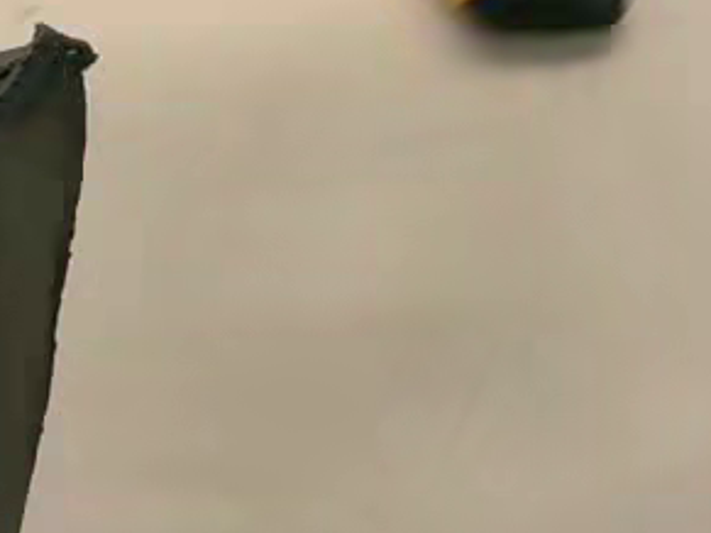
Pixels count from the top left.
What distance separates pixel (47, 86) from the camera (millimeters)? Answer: Pixel (47, 86) is at a depth of 86 mm.
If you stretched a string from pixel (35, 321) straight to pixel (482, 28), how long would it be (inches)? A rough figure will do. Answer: The 3D distance between pixel (35, 321) and pixel (482, 28) comes to 6 in.
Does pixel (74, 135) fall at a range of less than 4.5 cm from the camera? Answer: No.
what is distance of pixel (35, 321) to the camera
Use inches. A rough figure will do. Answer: The distance between the lens and pixel (35, 321) is 3 in.
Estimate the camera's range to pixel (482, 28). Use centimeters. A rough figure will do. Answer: From where the picture was taken, pixel (482, 28) is about 20 cm away.
